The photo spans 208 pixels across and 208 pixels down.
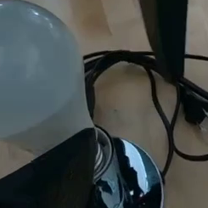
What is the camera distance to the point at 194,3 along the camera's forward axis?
36.8cm

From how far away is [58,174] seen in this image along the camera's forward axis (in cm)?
7.2

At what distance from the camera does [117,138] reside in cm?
23.3

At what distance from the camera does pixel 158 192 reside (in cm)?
20.3

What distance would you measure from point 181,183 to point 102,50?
180 mm

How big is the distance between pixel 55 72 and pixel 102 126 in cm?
16.2

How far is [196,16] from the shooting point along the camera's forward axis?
34.9cm

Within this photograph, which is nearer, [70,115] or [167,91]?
[70,115]

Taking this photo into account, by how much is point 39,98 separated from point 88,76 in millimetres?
187

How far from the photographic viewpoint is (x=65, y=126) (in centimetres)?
11.8

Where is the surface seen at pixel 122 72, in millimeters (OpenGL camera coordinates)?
(21, 34, -300)

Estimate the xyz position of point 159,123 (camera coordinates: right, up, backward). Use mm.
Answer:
(51, -18, -253)

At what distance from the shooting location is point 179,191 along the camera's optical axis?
0.212m

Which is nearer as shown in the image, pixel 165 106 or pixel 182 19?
pixel 182 19

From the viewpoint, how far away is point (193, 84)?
0.875 feet

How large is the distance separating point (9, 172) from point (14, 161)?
1.0cm
